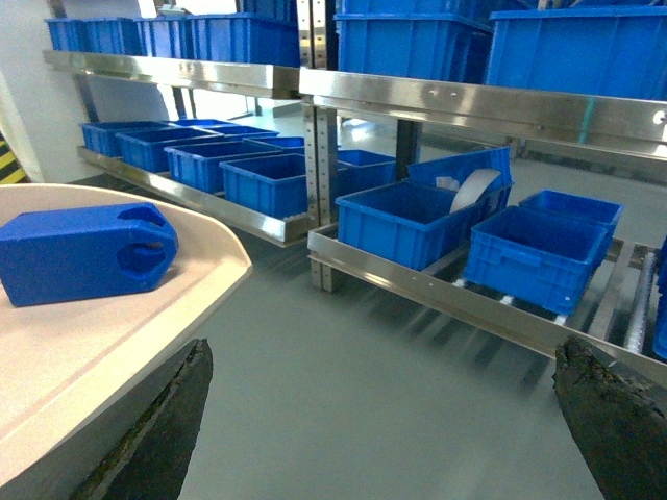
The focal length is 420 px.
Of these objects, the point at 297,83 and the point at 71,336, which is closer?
the point at 71,336

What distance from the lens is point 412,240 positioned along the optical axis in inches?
49.38

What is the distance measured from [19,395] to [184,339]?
0.254ft

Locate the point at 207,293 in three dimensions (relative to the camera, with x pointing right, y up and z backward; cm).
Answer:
(-8.4, -2.2, -26.2)

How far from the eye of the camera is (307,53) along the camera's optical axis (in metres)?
1.38

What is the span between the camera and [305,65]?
1393 mm

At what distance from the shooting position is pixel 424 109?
3.398ft

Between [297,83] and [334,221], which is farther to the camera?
[334,221]

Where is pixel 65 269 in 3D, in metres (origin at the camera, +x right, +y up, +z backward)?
(-0.164, -0.007, -0.247)

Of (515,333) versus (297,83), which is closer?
(515,333)

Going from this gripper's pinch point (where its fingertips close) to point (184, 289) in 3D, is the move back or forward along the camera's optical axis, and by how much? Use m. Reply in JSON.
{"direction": "forward", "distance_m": 0.168}

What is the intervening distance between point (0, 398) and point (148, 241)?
0.350ft

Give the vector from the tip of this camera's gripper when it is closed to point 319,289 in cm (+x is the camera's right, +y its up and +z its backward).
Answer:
(-10.6, -11.6, -174.8)

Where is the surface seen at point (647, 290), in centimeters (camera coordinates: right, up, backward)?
(97.9, -10.4, -132.6)

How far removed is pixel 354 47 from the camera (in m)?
1.15

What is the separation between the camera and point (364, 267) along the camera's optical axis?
139.9 centimetres

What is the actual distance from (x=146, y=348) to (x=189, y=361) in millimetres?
148

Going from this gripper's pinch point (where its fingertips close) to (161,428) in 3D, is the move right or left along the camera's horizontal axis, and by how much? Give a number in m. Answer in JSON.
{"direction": "left", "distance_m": 0.042}

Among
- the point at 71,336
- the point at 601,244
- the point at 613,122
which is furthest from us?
the point at 601,244

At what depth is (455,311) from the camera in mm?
1224

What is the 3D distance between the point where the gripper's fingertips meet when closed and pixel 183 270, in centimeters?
22.1

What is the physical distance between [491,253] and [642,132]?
0.49 meters

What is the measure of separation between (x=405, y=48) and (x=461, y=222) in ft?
1.96

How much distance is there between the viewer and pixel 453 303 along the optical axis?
4.015 ft

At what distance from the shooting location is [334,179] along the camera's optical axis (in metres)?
1.57

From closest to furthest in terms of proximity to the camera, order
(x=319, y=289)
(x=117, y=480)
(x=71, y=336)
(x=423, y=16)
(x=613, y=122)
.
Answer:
(x=117, y=480) → (x=71, y=336) → (x=613, y=122) → (x=423, y=16) → (x=319, y=289)

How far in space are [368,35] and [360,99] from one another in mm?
166
